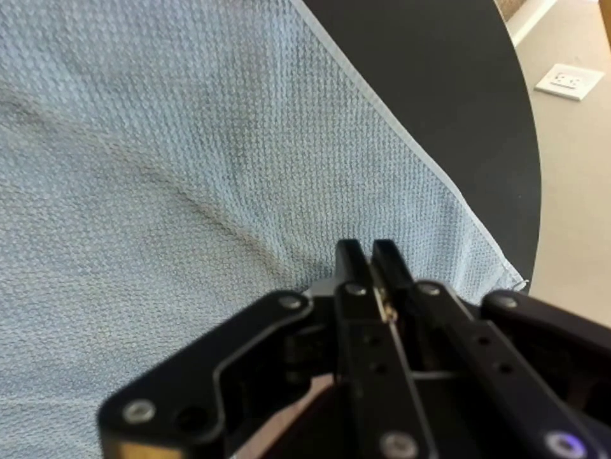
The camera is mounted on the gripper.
Query: the camera and the point at [215, 335] more than 2.1 inches apart?
A: No B: Yes
Result: B
Query: In terms of distance from the camera, by what margin does the point at [592, 83] exceed the point at [470, 147]?
A: 9.6 inches B: 17.3 inches C: 31.2 inches
Result: C
Query: Which is closest to the camera between the point at [597, 151] and the point at [496, 227]?
A: the point at [496, 227] B: the point at [597, 151]
Result: A
Query: camera distance: the point at [235, 75] less than the point at [586, 43]?
A: No B: Yes
Result: B
